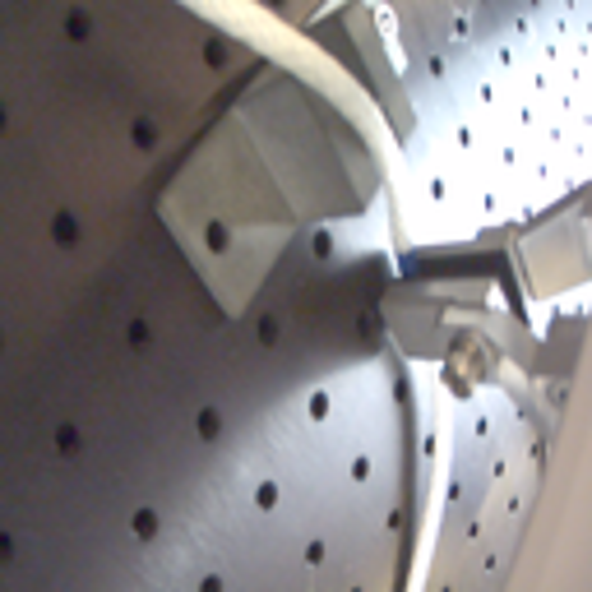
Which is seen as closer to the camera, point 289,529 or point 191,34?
point 191,34

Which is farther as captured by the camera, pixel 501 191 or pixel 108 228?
pixel 501 191

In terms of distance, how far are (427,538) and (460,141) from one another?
0.115m

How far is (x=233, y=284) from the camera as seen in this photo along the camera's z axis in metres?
0.120

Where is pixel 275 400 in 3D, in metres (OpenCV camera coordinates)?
(-0.007, 0.021, 0.134)

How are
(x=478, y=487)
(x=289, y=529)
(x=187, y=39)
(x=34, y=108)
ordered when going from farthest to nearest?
(x=478, y=487)
(x=289, y=529)
(x=187, y=39)
(x=34, y=108)

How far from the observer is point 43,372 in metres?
0.097

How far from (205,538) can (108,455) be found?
32 millimetres

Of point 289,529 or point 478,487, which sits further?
point 478,487

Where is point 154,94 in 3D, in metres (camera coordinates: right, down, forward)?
(-0.035, -0.037, 0.110)

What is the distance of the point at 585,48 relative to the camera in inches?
10.62

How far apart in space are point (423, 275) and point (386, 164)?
37 millimetres

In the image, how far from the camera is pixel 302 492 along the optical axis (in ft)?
0.460

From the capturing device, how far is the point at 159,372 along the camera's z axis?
113 mm

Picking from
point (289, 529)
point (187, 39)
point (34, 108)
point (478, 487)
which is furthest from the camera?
point (478, 487)

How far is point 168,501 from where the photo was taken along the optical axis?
11.5 centimetres

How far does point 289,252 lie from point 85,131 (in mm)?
60

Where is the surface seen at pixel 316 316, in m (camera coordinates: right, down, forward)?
(0.005, 0.004, 0.141)

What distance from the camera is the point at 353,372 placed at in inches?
5.93

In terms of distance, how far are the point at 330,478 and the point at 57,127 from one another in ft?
0.351

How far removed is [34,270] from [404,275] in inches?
3.93

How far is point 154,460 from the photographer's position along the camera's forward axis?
0.113 meters

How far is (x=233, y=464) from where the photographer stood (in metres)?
0.126
